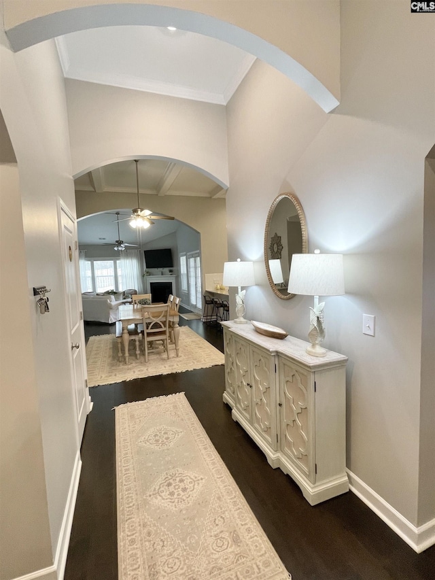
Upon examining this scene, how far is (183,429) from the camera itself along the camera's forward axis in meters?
2.58

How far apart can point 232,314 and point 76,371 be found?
1.90 metres

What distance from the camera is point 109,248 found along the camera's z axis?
11.6 m

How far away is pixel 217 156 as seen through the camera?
3.31 m

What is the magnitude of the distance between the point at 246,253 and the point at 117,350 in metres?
3.51

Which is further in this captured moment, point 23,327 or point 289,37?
point 289,37

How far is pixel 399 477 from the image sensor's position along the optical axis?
1.51m

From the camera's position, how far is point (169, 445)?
236 centimetres

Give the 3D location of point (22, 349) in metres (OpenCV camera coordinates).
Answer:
(-0.89, 0.27, 1.22)

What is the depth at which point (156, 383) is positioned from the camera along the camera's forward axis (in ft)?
12.0

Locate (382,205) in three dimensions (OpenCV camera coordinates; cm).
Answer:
(95, -49, 153)

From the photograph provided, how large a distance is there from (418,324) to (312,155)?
140 centimetres

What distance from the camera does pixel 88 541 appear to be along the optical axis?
5.07 ft

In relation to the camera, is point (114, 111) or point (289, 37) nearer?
point (289, 37)

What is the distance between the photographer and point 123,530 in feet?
5.21

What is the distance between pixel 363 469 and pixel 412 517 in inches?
12.5

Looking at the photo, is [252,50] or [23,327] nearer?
[23,327]

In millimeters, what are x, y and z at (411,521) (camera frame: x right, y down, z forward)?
(1062, 1264, 1457)

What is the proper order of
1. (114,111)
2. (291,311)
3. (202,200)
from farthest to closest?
(202,200), (114,111), (291,311)

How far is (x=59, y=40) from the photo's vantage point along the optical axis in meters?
2.34

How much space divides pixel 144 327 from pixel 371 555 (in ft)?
11.8

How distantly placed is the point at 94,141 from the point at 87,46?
30.4 inches

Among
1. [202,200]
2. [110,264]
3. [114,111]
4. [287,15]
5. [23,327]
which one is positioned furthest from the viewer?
[110,264]
